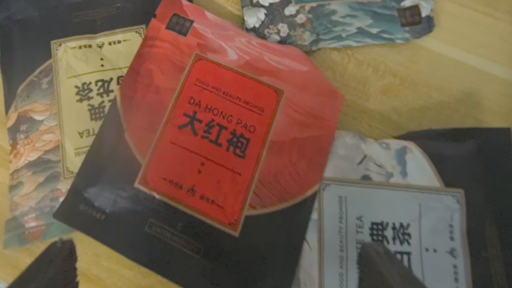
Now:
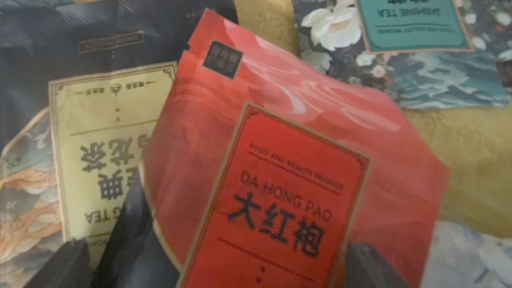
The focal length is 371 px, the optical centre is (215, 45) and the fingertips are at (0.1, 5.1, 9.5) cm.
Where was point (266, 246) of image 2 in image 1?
[206, 148]
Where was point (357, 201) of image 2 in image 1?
[275, 119]
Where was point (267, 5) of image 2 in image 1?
out of view
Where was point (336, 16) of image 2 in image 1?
out of view
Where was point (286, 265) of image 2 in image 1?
[220, 162]
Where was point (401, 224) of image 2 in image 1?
[307, 136]
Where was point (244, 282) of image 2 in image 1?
[188, 172]
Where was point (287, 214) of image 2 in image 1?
[222, 127]
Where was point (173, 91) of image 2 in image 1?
[142, 45]
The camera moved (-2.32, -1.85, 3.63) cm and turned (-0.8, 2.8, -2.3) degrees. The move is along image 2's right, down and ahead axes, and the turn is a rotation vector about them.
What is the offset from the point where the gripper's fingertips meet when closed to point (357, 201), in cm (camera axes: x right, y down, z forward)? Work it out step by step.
In image 1: (275, 119)
Lens distortion: small
Corrected for the turn = (275, 119) rotated by (0.8, -2.8, 2.3) degrees = (254, 115)
Parallax in x = 254 − 357 = -103 px
Pixels from centre = 254 − 215 = 39 px
Depth = (focal length × move right − pixels from centre × move ahead) / parallax = (371 × (-2.32) − 39 × 3.63) / (-103) = (-860.72 − 141.57) / (-103) = -1002.29 / (-103) = 9.7 cm
Right of the camera ≈ 3.7 cm
Down from the camera ≈ 3.8 cm
Offset = (right, down, depth) − fingertips = (3.7, 3.8, 9.7) − (0.1, 5.1, 9.5) = (3.6, -1.3, 0.2) cm
Between the fingers? maybe
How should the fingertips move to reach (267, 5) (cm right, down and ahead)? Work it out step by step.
In image 1: out of view, so can't triangulate
Depth ≈ 12.9 cm
Right of the camera = (x − centre x) × depth / focal length = (267 − 215) × 12.9 / 371 = 1.8 cm
Down from the camera = (y − centre y) × depth / focal length = (5 − 45) × 12.9 / 371 = -1.4 cm
Offset = (right, down, depth) − fingertips = (1.8, -1.4, 12.9) − (0.1, 5.1, 9.5) = (1.7, -6.5, 3.4) cm
Between the fingers? no
